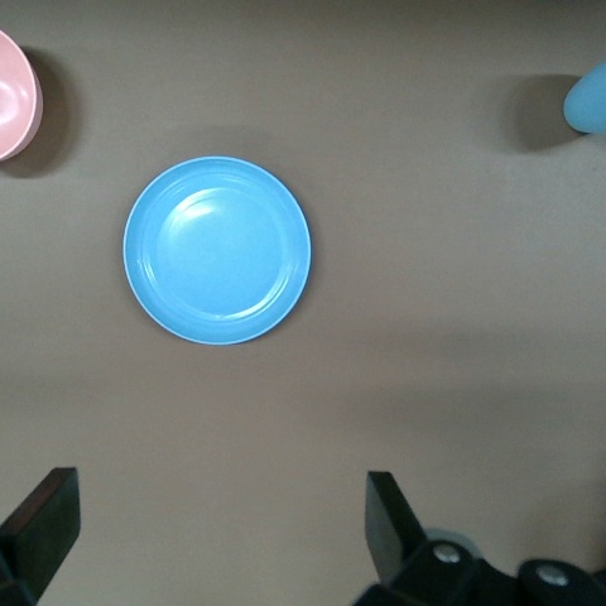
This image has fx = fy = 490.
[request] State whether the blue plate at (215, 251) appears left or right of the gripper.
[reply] Left, judging by the image.
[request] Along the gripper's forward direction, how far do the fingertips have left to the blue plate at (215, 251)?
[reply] Roughly 15.0 inches ahead of the tips.
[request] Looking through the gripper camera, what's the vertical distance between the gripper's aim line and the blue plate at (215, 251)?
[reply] 2.9 inches up in the wrist view.
